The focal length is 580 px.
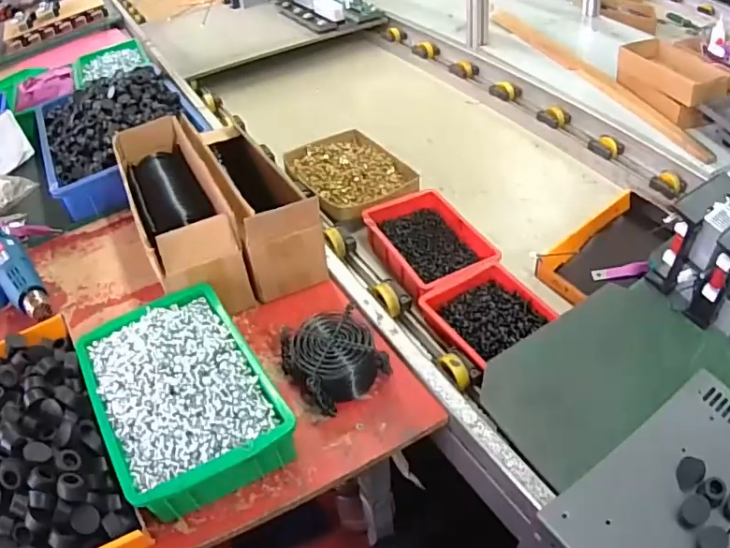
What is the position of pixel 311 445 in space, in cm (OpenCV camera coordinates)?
(-5.4, 17.9, 57.8)

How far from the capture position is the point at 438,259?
844 millimetres

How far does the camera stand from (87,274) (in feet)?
2.603

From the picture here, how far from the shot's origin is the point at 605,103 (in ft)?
3.404

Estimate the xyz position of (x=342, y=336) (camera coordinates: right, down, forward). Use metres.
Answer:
(-0.024, 0.067, 0.608)

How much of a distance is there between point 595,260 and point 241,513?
63.3 centimetres

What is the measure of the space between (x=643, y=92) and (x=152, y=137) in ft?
3.027

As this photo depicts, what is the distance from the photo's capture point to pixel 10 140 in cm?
99.2

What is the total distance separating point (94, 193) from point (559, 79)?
93.9 centimetres

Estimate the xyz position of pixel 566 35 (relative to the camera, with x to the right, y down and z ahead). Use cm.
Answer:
(56.8, -64.8, 142.7)

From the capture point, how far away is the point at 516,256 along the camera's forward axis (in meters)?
0.866

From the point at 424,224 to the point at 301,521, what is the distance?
525 millimetres

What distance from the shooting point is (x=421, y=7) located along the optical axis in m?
1.486

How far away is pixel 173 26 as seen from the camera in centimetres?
154.0

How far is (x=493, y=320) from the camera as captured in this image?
27.98 inches

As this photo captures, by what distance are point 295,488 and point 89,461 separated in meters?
0.213

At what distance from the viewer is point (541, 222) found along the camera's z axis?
92.5cm

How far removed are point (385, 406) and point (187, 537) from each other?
0.823 ft
